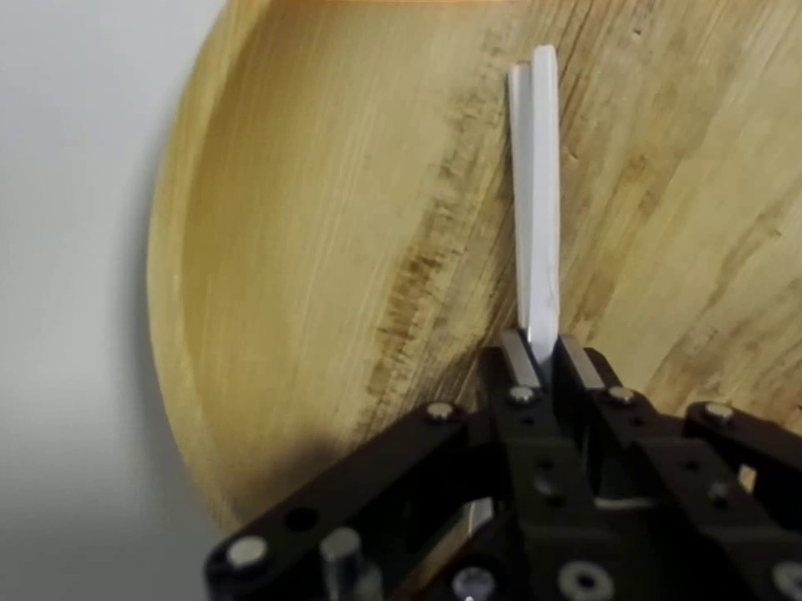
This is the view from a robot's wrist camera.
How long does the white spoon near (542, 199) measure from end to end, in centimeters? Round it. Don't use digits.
Eight centimetres.
